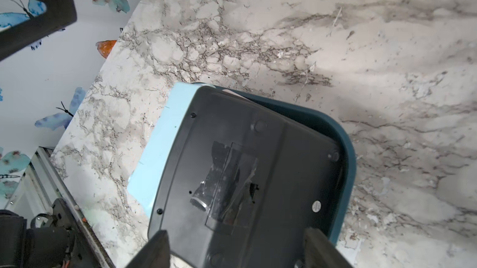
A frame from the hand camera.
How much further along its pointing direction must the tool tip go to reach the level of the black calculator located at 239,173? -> around 0.049 m
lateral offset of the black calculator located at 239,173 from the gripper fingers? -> right by 0.004 m
